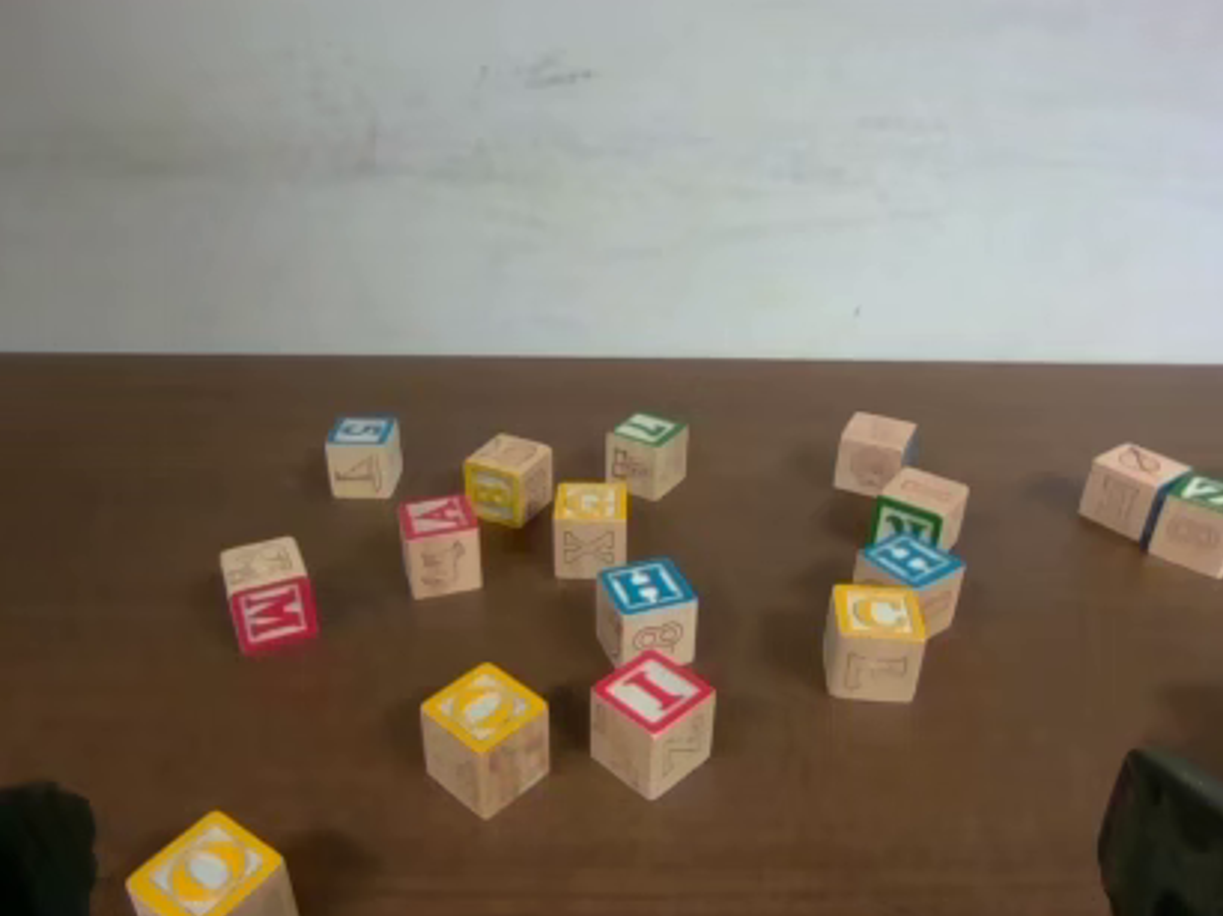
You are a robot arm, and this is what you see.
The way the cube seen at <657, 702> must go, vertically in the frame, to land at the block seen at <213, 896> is down.
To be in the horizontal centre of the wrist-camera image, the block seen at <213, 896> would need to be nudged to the right.
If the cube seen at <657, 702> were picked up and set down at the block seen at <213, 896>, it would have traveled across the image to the left.
